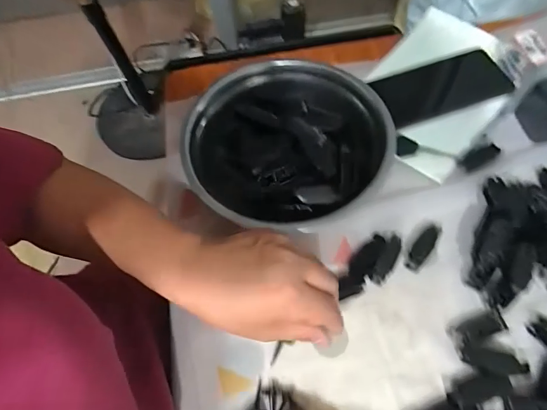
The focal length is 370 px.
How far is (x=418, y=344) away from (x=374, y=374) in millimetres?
48

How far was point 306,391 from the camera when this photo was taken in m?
0.312

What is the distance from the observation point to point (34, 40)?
4.344ft

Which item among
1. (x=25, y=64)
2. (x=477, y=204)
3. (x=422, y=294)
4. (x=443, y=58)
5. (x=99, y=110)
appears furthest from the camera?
(x=25, y=64)

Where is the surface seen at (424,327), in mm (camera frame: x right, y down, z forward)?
(136, 110, 330)

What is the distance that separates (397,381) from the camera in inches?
12.22

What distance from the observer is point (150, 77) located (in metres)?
1.155

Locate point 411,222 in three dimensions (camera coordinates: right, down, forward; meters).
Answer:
(0.139, 0.018, 0.369)

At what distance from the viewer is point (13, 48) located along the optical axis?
132.8 cm

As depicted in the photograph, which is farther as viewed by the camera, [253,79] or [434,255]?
[253,79]

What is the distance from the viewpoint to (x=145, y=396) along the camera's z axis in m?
0.280

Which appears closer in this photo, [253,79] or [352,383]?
[352,383]

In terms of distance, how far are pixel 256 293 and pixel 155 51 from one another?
1204mm

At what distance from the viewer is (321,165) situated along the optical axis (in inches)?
14.17

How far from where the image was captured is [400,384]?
30.9 cm

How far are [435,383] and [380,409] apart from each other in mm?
52

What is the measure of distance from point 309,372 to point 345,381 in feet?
0.101

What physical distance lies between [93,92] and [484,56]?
1.160 m

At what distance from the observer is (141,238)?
0.270 m

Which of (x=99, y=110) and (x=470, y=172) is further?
(x=99, y=110)

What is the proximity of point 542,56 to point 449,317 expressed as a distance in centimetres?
31.8

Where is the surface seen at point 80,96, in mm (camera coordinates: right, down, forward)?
(-641, -361, 1217)

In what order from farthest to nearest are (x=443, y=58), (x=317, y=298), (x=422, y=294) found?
1. (x=443, y=58)
2. (x=422, y=294)
3. (x=317, y=298)
